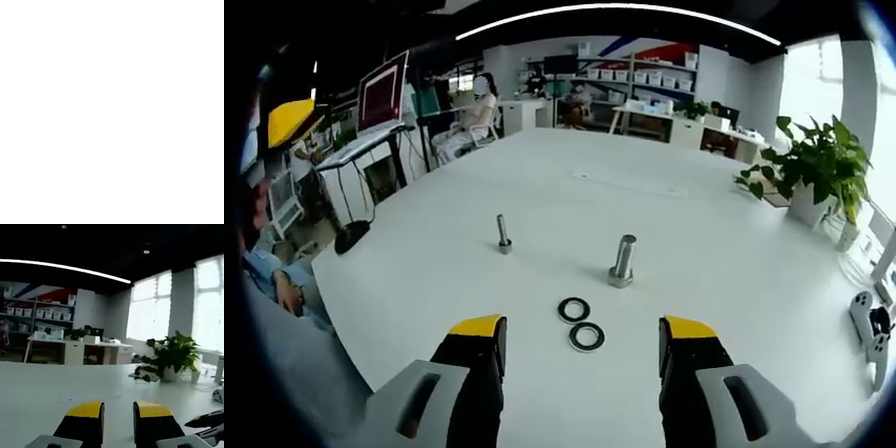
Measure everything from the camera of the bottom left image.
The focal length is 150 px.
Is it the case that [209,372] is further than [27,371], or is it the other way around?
[209,372]

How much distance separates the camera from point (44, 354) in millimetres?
3585

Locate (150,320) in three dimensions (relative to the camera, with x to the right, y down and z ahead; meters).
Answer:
(0.953, -0.389, 3.632)

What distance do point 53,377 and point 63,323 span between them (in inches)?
157.92

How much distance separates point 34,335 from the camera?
281.5 centimetres

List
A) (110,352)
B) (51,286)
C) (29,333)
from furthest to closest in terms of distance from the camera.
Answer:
(51,286), (29,333), (110,352)

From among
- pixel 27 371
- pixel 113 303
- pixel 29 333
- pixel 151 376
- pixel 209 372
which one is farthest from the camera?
pixel 113 303

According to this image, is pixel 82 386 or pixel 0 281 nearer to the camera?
pixel 82 386

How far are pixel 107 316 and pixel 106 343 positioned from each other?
231.7 centimetres

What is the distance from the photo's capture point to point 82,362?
9.799 feet

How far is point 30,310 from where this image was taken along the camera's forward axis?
4.069 metres

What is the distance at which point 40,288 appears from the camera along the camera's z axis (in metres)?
4.316

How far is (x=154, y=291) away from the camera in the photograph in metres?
3.582

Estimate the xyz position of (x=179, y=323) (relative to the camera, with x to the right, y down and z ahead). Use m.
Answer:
(1.348, -0.253, 2.745)

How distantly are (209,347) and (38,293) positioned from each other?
4857mm

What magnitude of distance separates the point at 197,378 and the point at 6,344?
4.543m

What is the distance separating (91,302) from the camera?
196.21 inches

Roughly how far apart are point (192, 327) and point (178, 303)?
616 millimetres

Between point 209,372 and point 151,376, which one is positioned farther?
point 209,372

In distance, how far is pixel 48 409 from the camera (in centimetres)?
45.5

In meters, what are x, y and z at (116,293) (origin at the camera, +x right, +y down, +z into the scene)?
(0.177, -1.540, 5.271)

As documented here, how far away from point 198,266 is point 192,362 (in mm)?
2564

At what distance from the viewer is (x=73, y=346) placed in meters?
2.892
